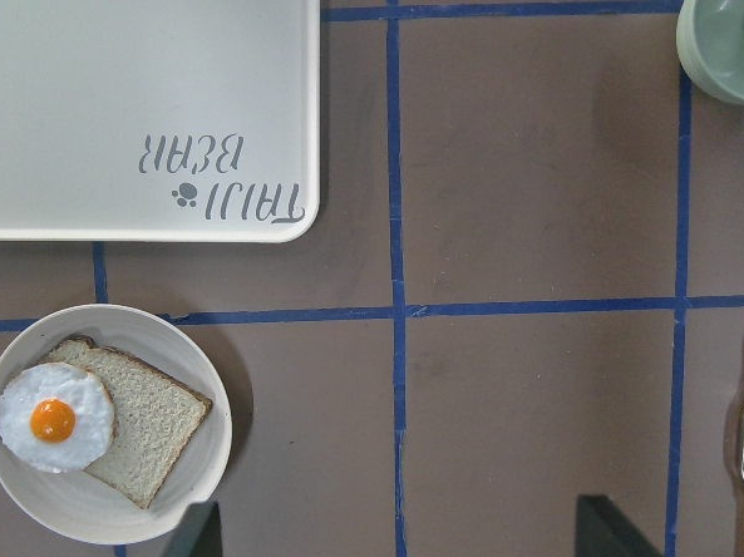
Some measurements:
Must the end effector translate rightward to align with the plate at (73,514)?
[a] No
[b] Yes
a
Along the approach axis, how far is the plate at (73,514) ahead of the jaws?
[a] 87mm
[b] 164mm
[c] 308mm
c
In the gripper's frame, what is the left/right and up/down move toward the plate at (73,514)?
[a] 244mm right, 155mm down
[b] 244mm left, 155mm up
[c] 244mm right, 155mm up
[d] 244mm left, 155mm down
d
